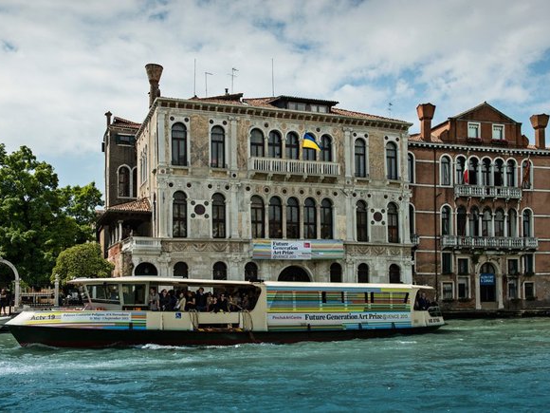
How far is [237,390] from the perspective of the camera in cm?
1578

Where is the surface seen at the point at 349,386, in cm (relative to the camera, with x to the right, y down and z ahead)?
(155, 374, 1628)

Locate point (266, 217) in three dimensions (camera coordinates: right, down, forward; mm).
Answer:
(-345, 486, 33501)

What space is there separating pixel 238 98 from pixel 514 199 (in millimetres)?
15884

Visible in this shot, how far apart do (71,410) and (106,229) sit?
24915 mm

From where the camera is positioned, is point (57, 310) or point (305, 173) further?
point (305, 173)

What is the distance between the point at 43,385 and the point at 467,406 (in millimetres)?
8611

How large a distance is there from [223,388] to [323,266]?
18.7 metres

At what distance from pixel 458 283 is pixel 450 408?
26394 mm

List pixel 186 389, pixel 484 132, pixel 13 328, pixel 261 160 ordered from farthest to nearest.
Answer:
1. pixel 484 132
2. pixel 261 160
3. pixel 13 328
4. pixel 186 389

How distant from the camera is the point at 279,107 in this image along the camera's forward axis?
114 feet

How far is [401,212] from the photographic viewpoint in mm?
36291

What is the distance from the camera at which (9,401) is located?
14.9 m

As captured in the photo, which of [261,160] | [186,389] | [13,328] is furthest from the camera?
[261,160]

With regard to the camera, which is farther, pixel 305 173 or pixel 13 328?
pixel 305 173

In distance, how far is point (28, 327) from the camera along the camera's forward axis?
2231cm

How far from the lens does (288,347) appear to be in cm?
2372

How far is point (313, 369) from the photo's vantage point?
1851cm

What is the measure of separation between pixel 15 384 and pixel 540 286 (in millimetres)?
31558

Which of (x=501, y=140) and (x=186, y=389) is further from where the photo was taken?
(x=501, y=140)

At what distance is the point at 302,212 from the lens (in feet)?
112

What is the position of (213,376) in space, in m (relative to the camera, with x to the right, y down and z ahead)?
(-1.36, 3.79, 17.47)

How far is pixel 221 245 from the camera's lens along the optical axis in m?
32.5
